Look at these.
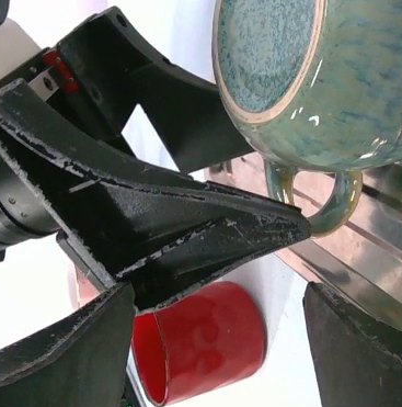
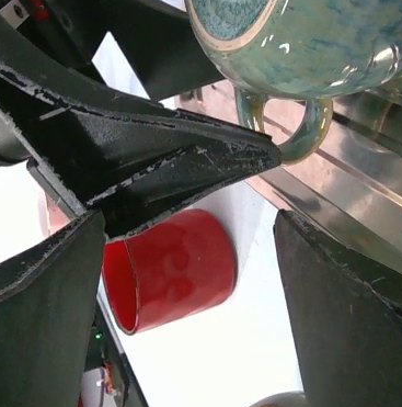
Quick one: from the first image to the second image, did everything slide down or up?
up
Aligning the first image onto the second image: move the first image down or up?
up
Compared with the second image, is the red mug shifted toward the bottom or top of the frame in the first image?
bottom
